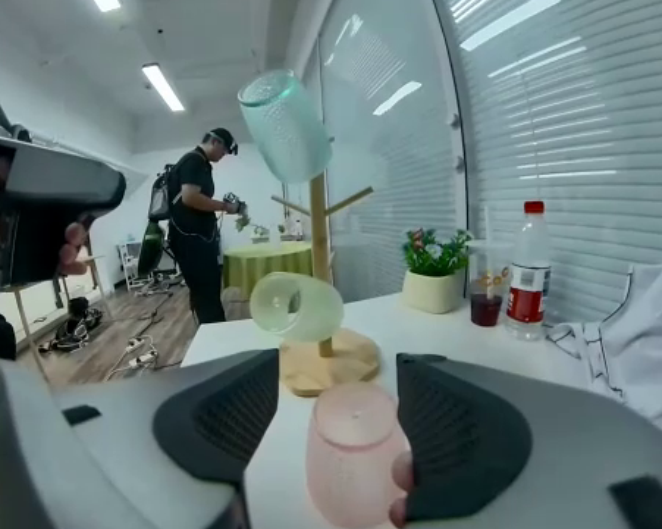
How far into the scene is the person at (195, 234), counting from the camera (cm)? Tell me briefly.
Roughly 101.9 cm.

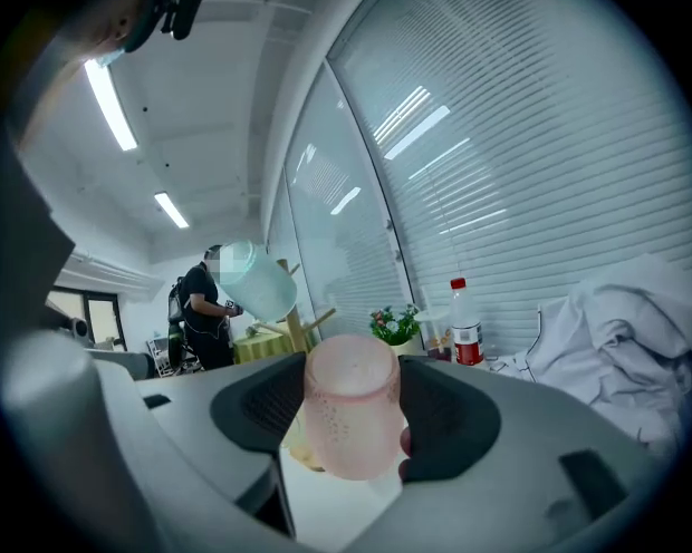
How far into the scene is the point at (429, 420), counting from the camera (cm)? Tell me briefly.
Roughly 6.0 cm.

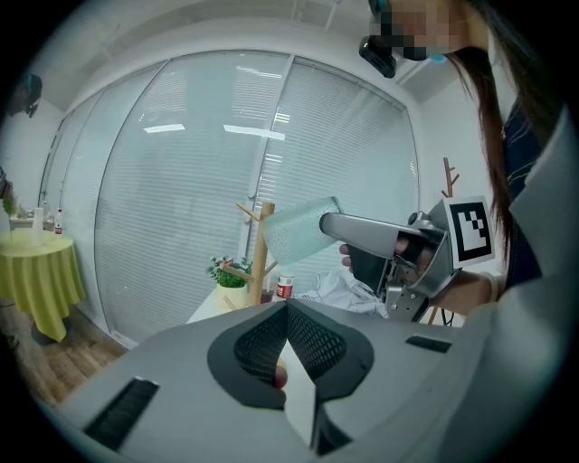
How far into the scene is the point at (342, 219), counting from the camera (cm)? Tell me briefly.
Roughly 12.9 cm.

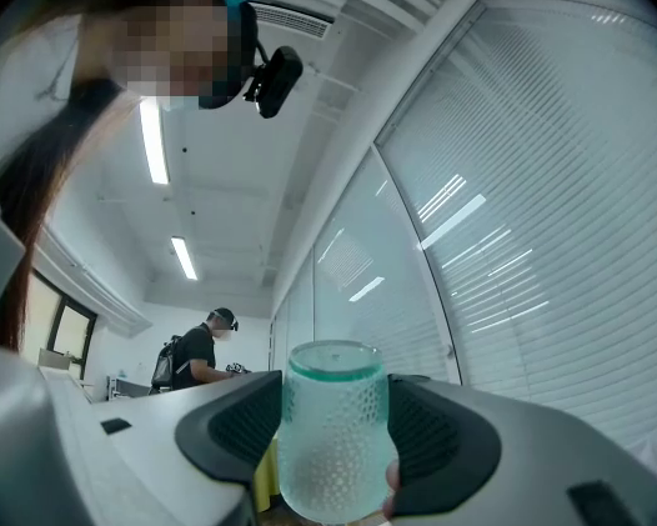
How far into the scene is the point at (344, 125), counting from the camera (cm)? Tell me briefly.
Roughly 167.5 cm.

